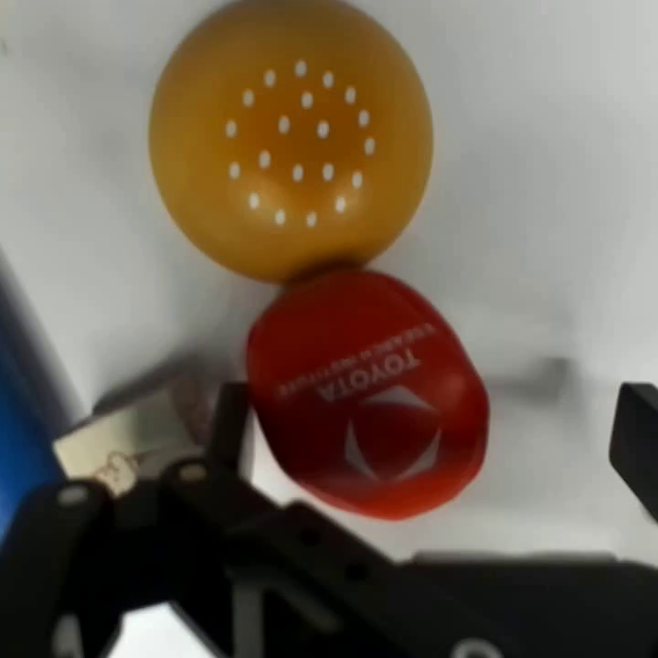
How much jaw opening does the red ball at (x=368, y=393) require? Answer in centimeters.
about 4.8 centimeters
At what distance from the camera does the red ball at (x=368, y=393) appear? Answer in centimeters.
about 14.3 centimeters
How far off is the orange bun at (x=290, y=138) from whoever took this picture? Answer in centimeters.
about 14.8 centimeters
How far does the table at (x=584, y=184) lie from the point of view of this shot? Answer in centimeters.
about 18.1 centimeters
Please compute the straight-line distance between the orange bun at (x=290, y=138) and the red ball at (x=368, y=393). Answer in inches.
about 2.3 inches
